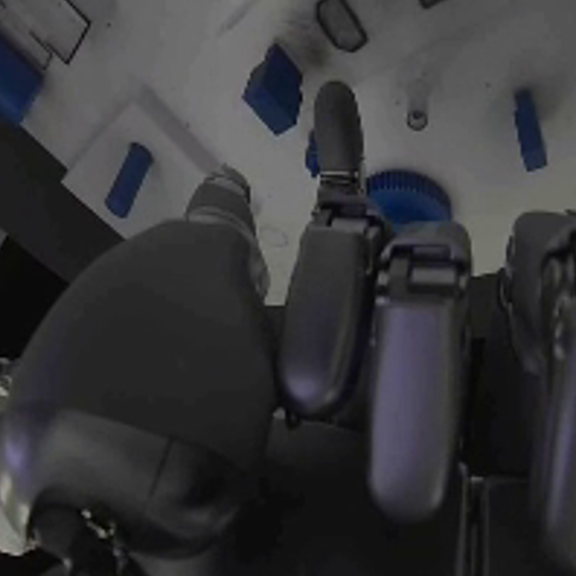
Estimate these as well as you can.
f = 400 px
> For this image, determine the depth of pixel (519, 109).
Close to 0.142 meters.
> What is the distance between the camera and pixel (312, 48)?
0.149 meters from the camera.
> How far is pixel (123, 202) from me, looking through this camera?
It's roughly 0.213 meters from the lens.
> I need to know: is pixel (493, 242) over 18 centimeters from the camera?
Yep
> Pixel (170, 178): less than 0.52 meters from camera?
Yep
